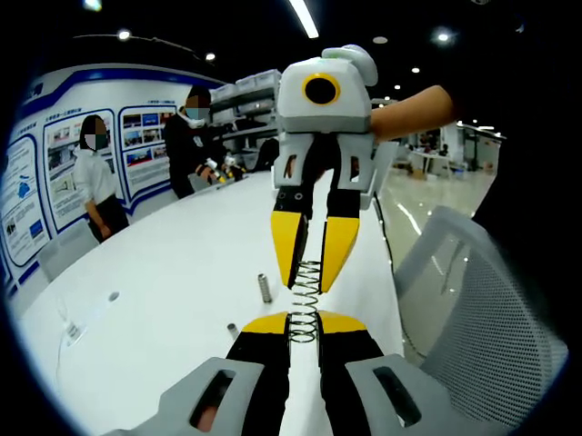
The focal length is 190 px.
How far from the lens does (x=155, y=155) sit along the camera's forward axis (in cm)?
183.0

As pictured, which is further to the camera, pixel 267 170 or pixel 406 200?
pixel 406 200

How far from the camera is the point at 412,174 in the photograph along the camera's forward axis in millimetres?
4232

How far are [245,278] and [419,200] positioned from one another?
3.247 m

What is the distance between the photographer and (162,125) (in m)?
1.825

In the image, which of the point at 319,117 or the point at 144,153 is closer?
the point at 319,117

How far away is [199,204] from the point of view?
942 mm

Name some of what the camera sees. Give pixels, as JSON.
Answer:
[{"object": "spring", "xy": [306, 295]}]

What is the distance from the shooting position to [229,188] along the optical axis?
48.72 inches

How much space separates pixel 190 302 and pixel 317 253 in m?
0.294

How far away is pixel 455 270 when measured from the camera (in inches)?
8.08

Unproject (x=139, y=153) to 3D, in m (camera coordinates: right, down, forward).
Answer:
(-1.857, -0.821, 1.590)

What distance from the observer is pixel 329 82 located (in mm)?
107

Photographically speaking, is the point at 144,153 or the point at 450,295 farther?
the point at 144,153

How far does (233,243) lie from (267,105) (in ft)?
10.665

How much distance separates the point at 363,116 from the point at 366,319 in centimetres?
26.8

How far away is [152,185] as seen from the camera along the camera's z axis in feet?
6.128

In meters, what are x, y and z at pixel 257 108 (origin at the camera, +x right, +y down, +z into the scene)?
(-0.720, -2.083, 3.021)
